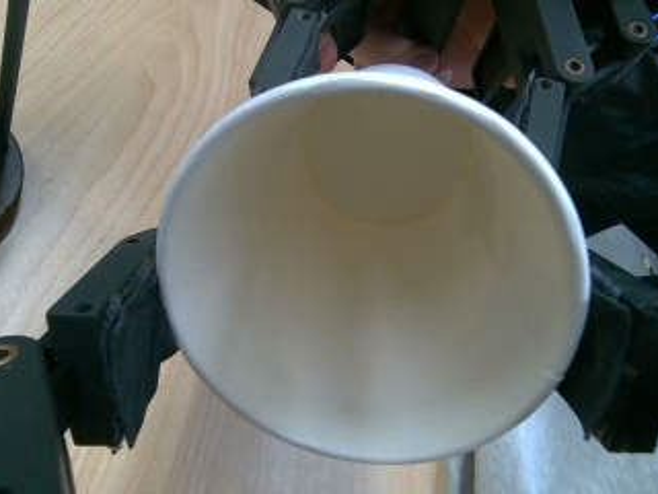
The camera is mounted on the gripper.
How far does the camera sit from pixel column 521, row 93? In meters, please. 0.124
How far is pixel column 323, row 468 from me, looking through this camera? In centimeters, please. 21.6
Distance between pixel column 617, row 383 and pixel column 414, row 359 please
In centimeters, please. 3.6
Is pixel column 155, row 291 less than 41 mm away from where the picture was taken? no
